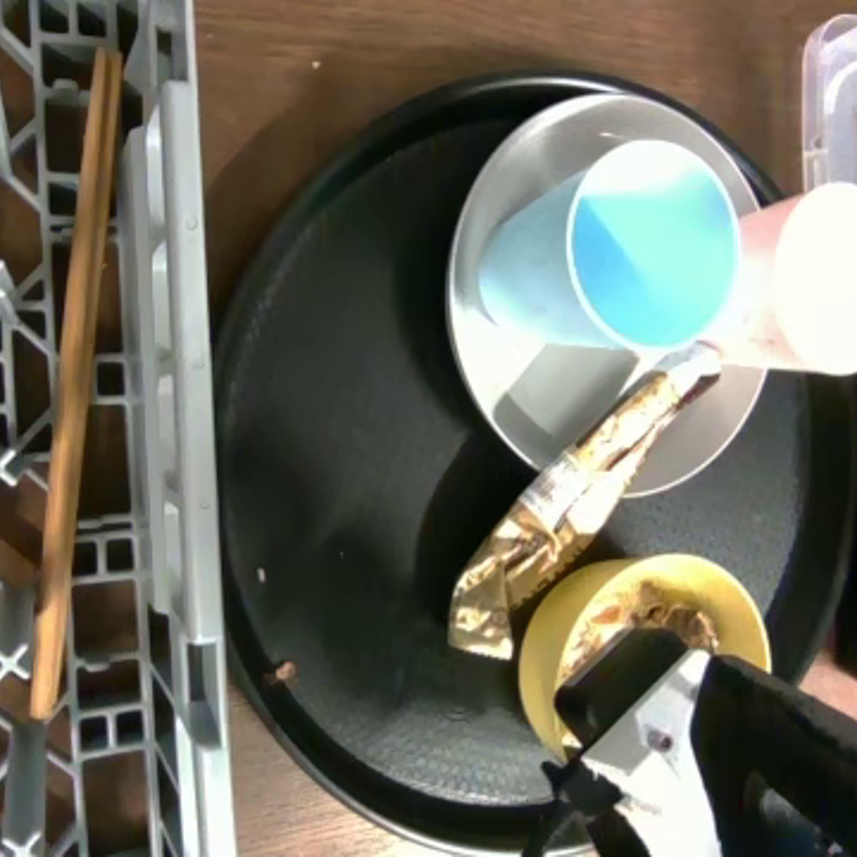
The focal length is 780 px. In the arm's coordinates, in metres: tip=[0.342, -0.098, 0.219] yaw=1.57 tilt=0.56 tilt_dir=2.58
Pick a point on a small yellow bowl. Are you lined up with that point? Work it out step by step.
Small yellow bowl: at (560, 636)
Going straight down, the gripper lands at: (152, 533)
Gap right in the image ≈ 0.178 m
Gap up in the image ≈ -0.054 m
Image right, in the arm's axes = (cos(yaw), sin(yaw)) = (cos(1.57), sin(1.57)) = (0.001, 1.000)
Image up, in the arm's axes = (-sin(yaw), cos(yaw)) = (-1.000, 0.001)
Move = gap right · image right + gap up · image up = 0.178 · (0.001, 1.000) + (-0.054) · (-1.000, 0.001) = (0.054, 0.178) m
Target = tip + move = (0.342, -0.098) + (0.054, 0.178) = (0.396, 0.080) m
Distance to move = √(0.054² + 0.178²) = 0.186 m
Lined up (within 0.02 m)? 0.186 ≥ 0.02, so no
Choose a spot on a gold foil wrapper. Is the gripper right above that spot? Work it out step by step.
Gold foil wrapper: at (570, 486)
Going straight down, the gripper lands at: (152, 533)
Gap right in the image ≈ 0.183 m
Gap up in the image ≈ 0.011 m
Image right, in the arm's axes = (cos(yaw), sin(yaw)) = (cos(1.57), sin(1.57)) = (0.001, 1.000)
Image up, in the arm's axes = (-sin(yaw), cos(yaw)) = (-1.000, 0.001)
Move = gap right · image right + gap up · image up = 0.183 · (0.001, 1.000) + 0.011 · (-1.000, 0.001) = (-0.011, 0.183) m
Target = tip + move = (0.342, -0.098) + (-0.011, 0.183) = (0.331, 0.085) m
Distance to move = √((-0.011)² + 0.183²) = 0.183 m
Lined up (within 0.02 m)? 0.183 ≥ 0.02, so no
